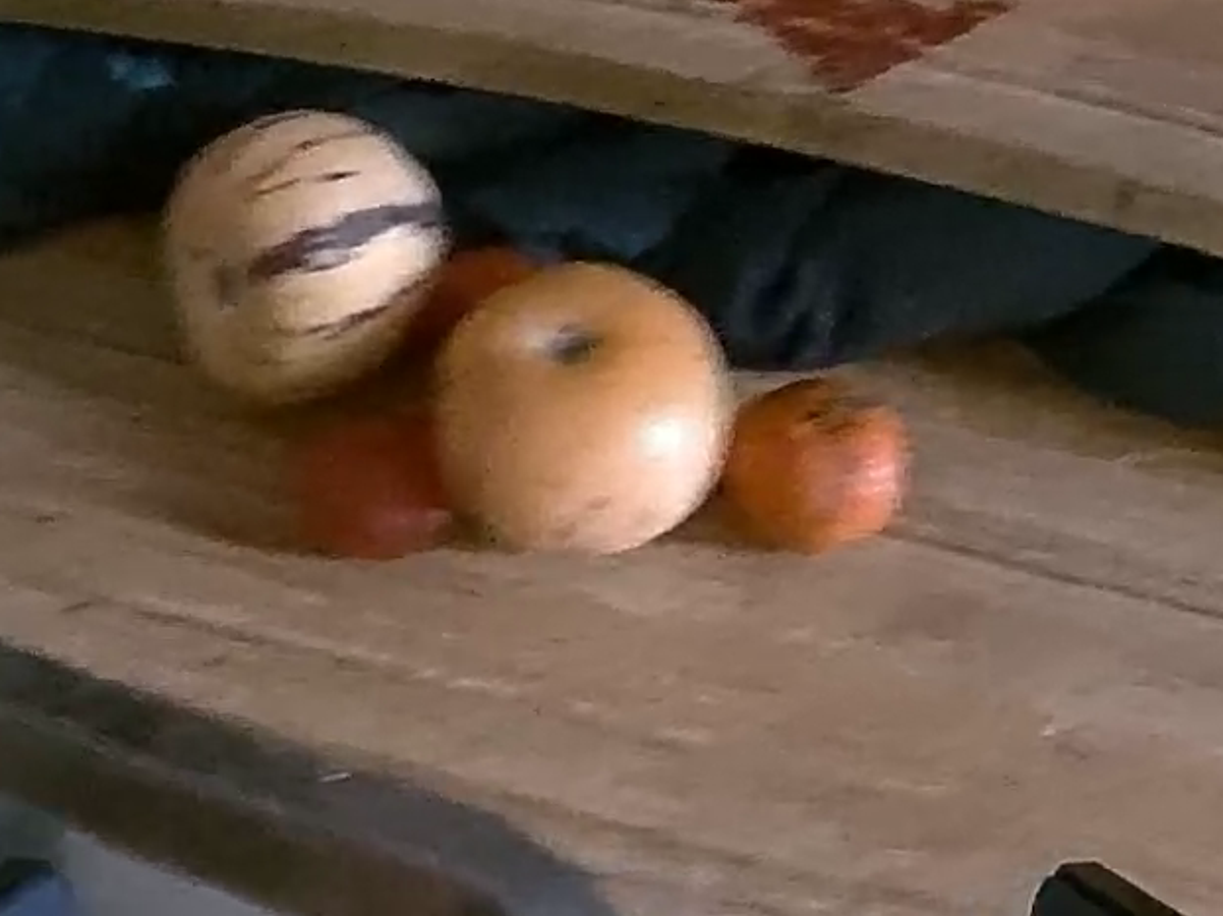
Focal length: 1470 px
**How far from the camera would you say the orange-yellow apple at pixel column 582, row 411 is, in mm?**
226 millimeters

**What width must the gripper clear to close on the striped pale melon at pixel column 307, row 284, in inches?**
2.1 inches

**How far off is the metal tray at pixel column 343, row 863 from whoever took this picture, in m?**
0.213 meters

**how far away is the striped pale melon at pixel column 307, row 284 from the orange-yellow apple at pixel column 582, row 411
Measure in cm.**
5.2 centimeters

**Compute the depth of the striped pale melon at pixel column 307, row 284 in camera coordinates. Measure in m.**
0.238 meters

